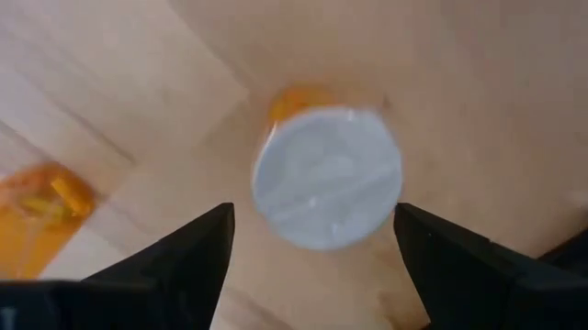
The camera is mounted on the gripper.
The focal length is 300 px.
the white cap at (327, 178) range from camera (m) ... 0.089
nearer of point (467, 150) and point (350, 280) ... point (467, 150)
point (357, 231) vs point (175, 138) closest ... point (357, 231)
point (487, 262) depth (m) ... 0.067
